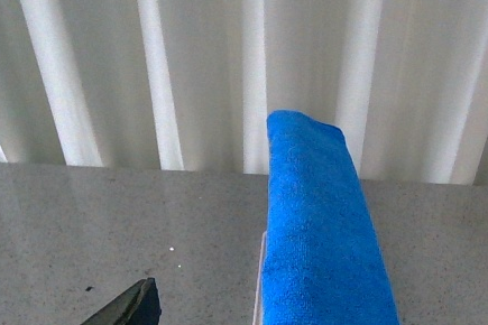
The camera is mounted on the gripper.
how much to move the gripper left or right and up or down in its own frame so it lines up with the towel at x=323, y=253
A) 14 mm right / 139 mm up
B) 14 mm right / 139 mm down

B

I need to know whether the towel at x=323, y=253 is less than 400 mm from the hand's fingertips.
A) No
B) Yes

B

